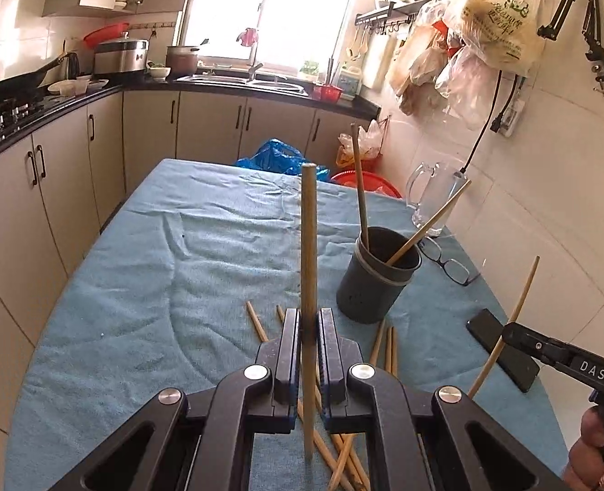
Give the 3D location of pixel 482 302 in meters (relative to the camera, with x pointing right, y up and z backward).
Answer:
(0.337, -0.107, -0.438)

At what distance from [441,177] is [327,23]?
68.18 inches

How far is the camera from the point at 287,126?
1409mm

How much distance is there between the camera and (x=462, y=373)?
12.02 inches

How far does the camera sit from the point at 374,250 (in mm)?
349

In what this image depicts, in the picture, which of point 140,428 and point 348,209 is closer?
point 140,428

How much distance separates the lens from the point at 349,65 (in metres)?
1.555

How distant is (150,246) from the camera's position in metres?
0.358

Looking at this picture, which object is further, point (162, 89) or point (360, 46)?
point (360, 46)

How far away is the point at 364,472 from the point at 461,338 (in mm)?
258

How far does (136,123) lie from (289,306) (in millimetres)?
1505

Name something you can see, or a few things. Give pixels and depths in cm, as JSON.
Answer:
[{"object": "blue cloth", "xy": [138, 305], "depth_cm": 28.0}]

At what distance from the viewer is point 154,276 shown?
1.049 feet

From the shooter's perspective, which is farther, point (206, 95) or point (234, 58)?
point (234, 58)

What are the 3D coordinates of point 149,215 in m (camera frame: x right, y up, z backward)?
(-0.250, 0.049, -0.410)

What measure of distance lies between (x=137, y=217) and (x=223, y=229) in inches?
5.78

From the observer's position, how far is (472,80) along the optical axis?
1.969 ft

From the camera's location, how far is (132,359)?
228 millimetres
